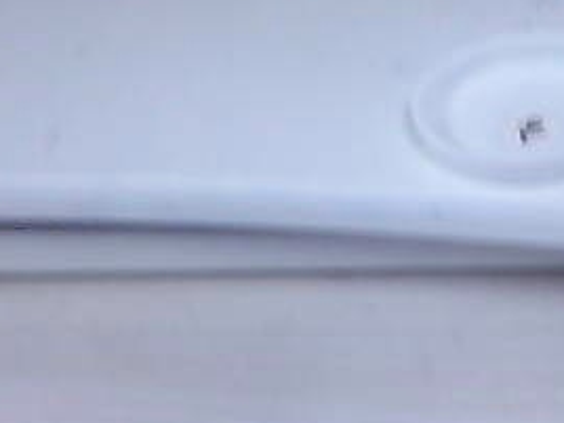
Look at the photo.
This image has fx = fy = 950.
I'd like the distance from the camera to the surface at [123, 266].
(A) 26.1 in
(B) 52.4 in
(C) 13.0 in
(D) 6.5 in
C
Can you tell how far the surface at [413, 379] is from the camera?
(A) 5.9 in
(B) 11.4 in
B
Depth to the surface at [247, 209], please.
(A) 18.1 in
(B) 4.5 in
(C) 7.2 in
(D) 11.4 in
D
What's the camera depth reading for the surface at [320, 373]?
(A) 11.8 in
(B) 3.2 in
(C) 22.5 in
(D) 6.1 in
A
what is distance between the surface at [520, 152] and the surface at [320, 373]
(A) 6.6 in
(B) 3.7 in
B
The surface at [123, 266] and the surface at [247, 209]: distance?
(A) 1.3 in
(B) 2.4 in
B
